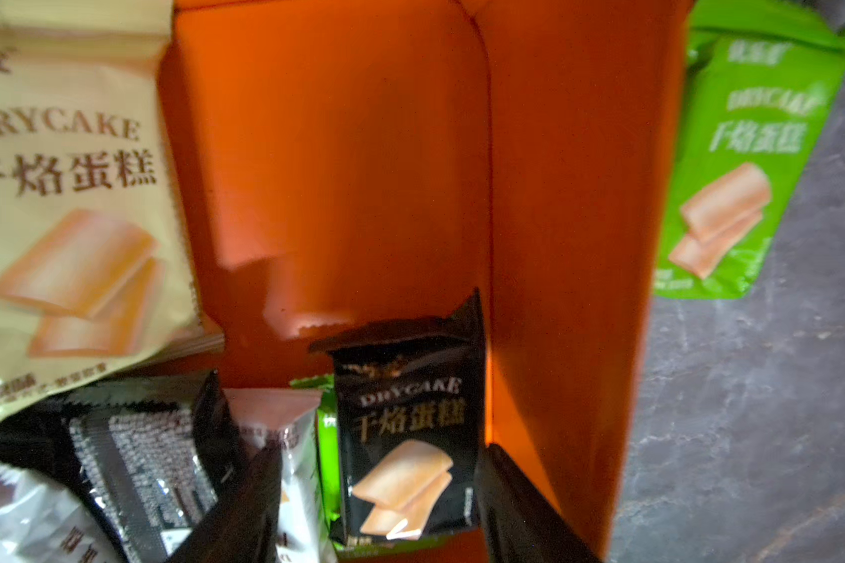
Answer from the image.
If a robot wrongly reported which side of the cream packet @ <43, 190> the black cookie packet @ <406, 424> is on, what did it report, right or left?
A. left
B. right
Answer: A. left
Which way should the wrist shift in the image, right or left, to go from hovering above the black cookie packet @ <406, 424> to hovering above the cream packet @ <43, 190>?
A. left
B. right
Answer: A. left
